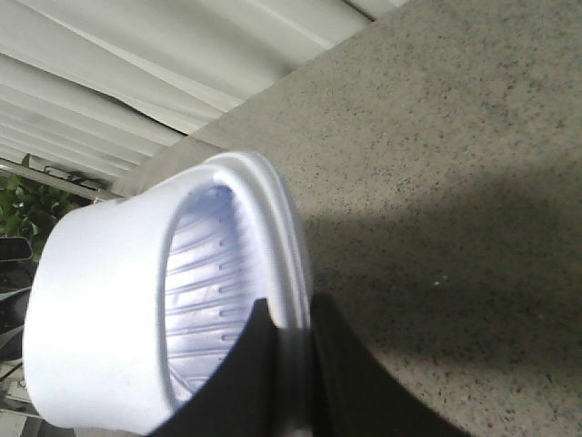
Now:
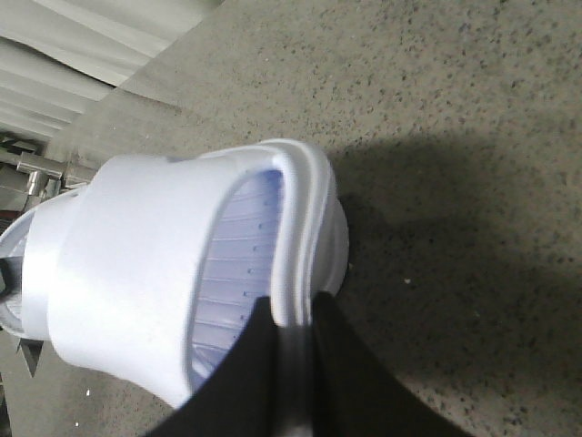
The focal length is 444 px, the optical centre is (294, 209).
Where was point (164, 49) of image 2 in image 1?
[236, 106]
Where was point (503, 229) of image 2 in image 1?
[509, 237]
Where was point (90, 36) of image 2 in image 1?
[177, 95]
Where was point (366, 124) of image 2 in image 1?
[413, 168]
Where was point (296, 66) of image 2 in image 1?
[357, 125]
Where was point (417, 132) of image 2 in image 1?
[451, 174]
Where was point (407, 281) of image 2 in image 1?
[444, 276]
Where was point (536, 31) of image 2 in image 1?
[531, 109]
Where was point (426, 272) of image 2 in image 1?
[458, 268]
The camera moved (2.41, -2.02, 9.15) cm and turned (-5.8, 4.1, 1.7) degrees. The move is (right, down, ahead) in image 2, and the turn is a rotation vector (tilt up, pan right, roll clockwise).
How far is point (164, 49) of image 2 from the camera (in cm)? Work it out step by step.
Match in image 1: (236, 106)
Lens distortion: small
With the camera's turn undone = (236, 106) rotated by (5.8, -4.1, -1.7) degrees = (197, 58)
Shift in x = 197 - 164 = 33 px
Pixels from centre = 197 - 294 = -97 px
Depth = (focal length * move right - pixels from centre * move ahead) / shift = (444 * 2.41 - (-97) * 9.15) / 33 = (1070.04 - (-887.55)) / 33 = 1957.59 / 33 = 59.3 cm
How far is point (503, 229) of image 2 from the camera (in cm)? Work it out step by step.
Match in image 1: (509, 237)
Lens distortion: small
With the camera's turn undone = (509, 237) rotated by (5.8, -4.1, -1.7) degrees = (471, 186)
Shift in y = 186 - 229 = -43 px
Pixels from centre = 186 - 209 = -23 px
Depth = (focal length * move down - pixels from centre * move ahead) / shift = (444 * (-2.02) - (-23) * 9.15) / (-43) = (-896.88 - (-210.45)) / (-43) = -686.43 / (-43) = 16.0 cm
